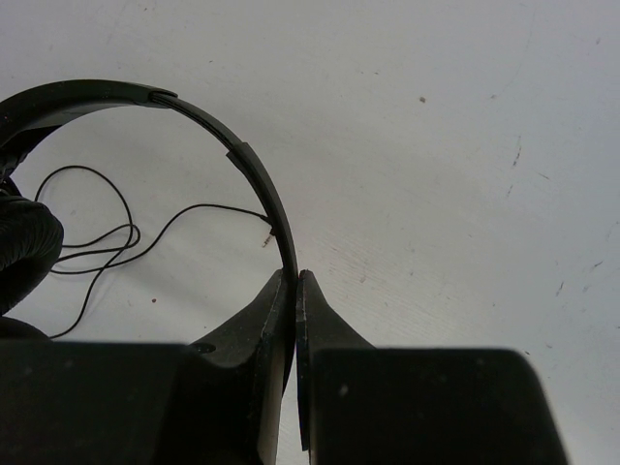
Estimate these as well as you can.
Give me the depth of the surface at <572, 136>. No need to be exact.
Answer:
0.38 meters
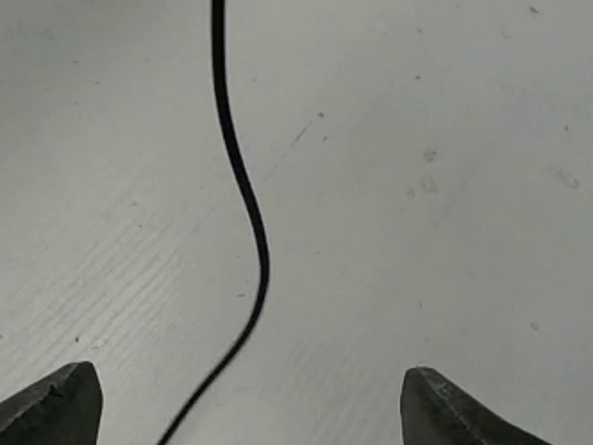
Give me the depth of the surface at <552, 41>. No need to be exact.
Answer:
0.32 meters
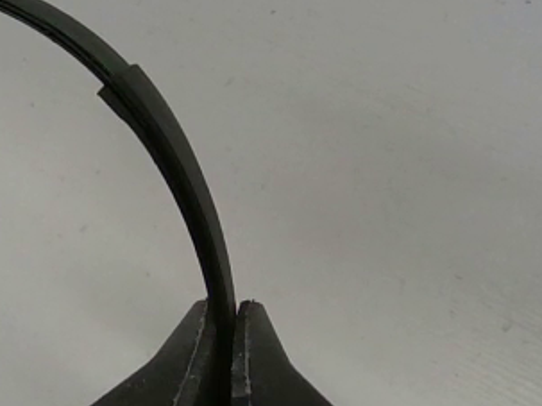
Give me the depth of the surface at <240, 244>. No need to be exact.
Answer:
0.47 meters
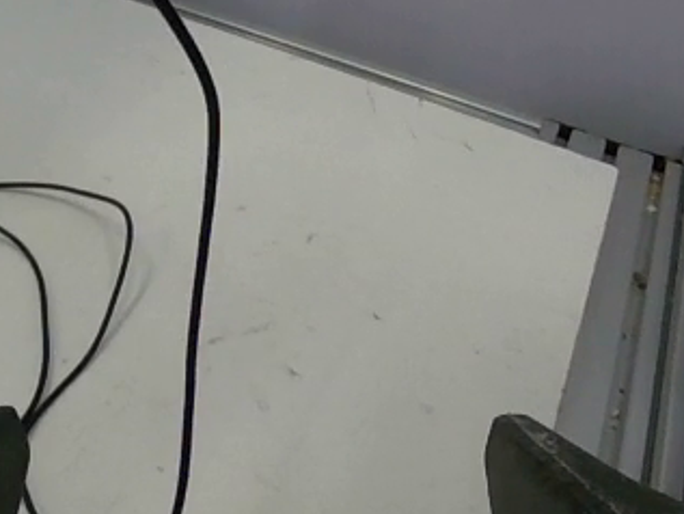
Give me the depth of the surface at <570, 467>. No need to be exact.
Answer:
0.11 meters
